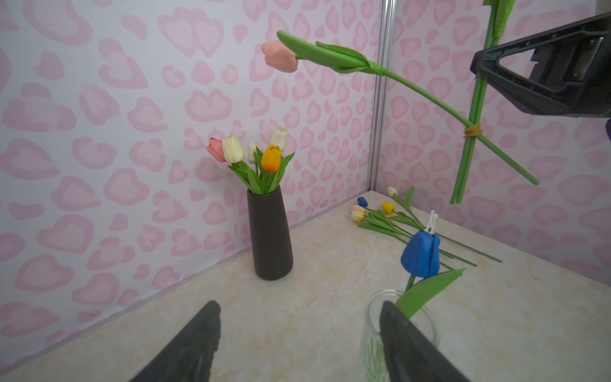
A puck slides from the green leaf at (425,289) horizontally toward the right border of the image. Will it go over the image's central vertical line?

no

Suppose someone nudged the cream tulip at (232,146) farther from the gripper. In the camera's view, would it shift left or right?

left

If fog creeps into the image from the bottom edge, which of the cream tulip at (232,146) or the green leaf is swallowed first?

the green leaf

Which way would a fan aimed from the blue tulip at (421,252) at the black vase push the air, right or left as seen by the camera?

left

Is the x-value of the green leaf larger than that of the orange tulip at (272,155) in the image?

yes

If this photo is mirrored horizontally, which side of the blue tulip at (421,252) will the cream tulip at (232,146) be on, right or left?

right

